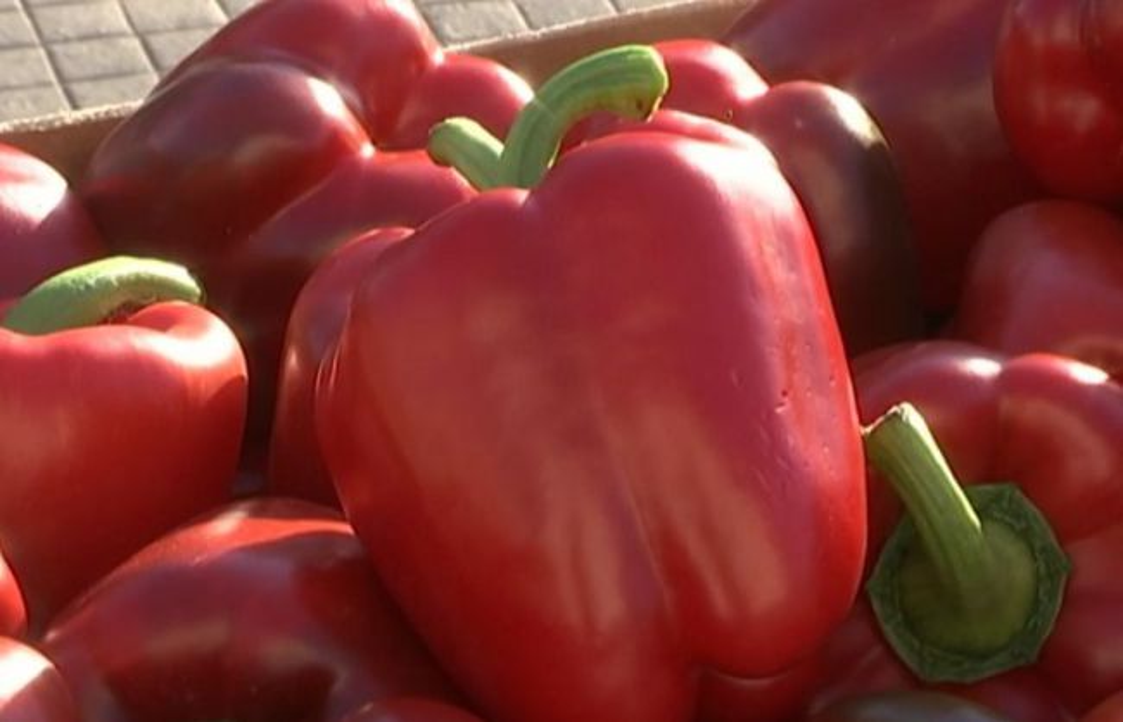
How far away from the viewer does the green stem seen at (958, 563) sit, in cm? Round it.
61cm.
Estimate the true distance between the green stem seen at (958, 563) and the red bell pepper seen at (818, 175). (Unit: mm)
99mm.
